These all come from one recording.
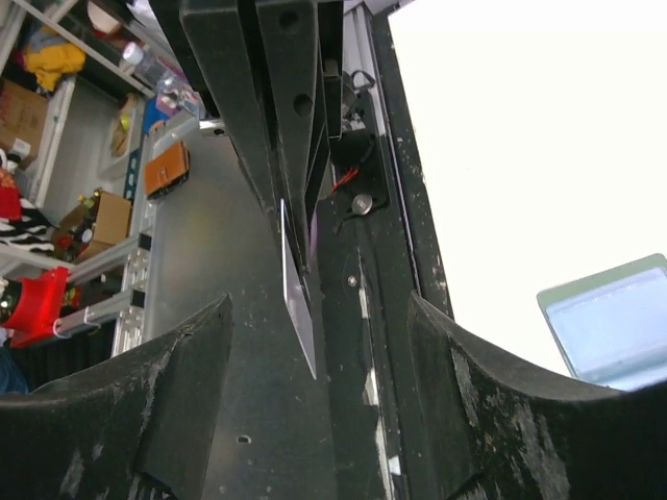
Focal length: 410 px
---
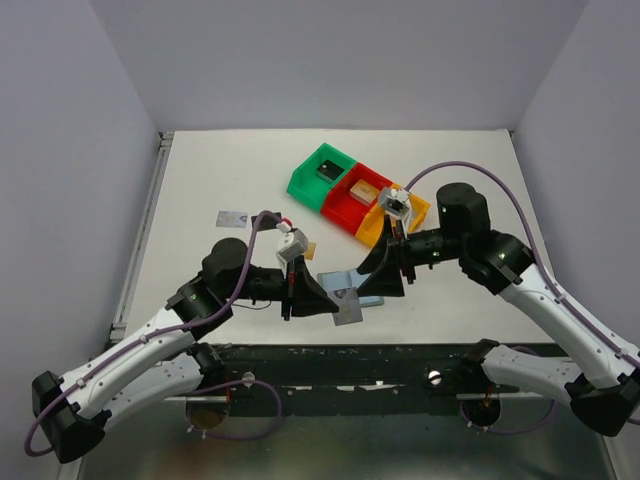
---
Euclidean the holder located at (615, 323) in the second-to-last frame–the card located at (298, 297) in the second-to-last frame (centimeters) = 29.2
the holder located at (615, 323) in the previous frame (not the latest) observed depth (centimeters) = 33.8
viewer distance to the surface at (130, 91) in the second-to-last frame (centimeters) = 253.7
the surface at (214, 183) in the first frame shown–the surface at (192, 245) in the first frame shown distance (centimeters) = 11.8
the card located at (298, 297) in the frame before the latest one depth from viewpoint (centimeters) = 19.2
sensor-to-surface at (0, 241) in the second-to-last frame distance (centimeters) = 165.5
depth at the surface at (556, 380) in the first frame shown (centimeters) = 7.3
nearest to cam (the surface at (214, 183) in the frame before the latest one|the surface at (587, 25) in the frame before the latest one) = surface at (587, 25) in the frame before the latest one
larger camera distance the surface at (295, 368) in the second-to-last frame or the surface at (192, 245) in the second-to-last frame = surface at (192, 245) in the second-to-last frame
